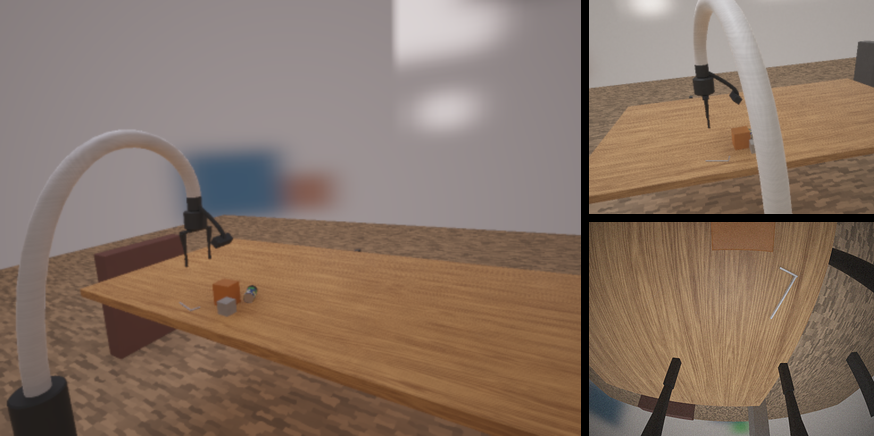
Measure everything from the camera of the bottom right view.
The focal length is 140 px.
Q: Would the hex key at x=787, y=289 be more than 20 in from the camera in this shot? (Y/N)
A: N
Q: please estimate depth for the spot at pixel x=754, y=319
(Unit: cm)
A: Roughly 21.9 cm
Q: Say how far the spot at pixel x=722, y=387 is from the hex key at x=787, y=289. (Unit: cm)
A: Roughly 31.6 cm
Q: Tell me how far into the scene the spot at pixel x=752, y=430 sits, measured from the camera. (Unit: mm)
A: Roughly 1480 mm
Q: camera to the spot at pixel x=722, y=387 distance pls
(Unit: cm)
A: Roughly 37.4 cm
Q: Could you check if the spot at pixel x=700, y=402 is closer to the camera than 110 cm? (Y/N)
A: Y
